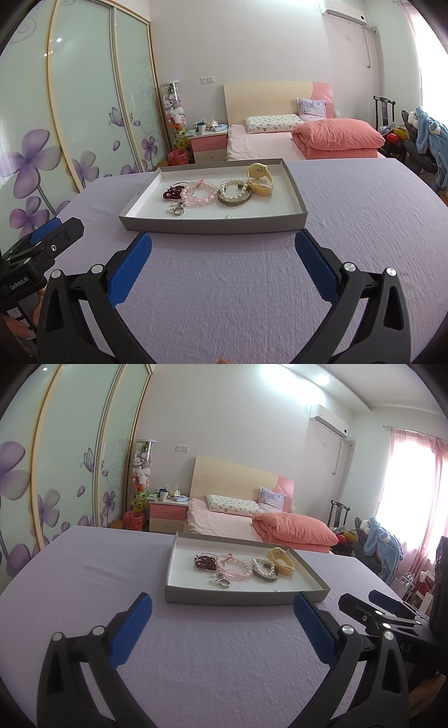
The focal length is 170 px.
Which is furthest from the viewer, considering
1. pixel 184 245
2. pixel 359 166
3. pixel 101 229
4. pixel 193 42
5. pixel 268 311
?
pixel 193 42

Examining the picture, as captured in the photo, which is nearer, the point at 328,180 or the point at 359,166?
the point at 328,180

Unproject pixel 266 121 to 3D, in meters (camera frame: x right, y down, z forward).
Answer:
(0.477, -0.681, 1.815)

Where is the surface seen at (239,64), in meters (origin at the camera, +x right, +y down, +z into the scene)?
(0.209, -1.491, 1.817)

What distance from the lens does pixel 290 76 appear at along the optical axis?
1.83m

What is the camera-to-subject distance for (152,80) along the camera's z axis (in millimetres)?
1847

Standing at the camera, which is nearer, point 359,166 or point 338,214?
point 338,214

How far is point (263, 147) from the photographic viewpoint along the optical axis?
4.612ft

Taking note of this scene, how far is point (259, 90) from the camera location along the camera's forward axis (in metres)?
1.92

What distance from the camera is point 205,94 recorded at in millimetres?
2036

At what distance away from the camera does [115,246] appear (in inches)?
10.03

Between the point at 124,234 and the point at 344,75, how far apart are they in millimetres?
2895

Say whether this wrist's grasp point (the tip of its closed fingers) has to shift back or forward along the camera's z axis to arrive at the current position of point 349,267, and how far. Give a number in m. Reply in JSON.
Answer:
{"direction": "back", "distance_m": 0.071}

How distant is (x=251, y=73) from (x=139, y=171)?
5.837ft

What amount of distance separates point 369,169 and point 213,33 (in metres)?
2.31

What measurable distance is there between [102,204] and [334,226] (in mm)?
538

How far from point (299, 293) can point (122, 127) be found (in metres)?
1.71

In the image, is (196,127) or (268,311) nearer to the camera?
(268,311)

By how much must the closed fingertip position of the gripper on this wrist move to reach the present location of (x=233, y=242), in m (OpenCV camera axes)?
(0.013, 0.053, 0.120)

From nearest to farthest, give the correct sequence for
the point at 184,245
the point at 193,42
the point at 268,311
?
the point at 268,311, the point at 184,245, the point at 193,42

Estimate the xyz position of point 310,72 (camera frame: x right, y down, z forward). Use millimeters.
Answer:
(1169, -1467, 1761)

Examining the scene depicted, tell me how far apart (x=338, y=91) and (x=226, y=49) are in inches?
65.21

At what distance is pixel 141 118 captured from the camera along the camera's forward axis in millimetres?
1660

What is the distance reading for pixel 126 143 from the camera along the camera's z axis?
1.43m

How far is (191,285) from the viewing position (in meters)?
0.19

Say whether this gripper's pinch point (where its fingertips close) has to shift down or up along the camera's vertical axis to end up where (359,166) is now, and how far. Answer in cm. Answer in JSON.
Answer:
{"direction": "up", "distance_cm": 8.3}

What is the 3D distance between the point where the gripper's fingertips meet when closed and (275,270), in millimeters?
119
